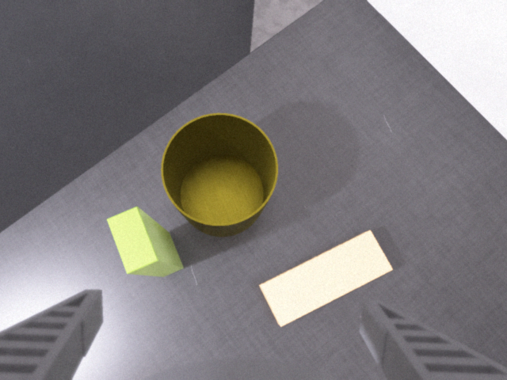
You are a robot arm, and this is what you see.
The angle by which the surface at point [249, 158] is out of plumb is 3 deg.
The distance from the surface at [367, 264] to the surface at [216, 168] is 21 cm.
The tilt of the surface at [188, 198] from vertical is 90 deg.
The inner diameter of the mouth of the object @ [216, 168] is 11 cm.
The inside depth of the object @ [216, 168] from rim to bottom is 12 cm.
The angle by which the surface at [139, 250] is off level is 0 deg.
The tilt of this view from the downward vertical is 13 deg.
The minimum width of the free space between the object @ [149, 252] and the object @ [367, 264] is 9 cm.
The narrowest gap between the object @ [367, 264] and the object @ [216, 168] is 7 cm.
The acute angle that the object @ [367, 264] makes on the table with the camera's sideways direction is 27 deg.
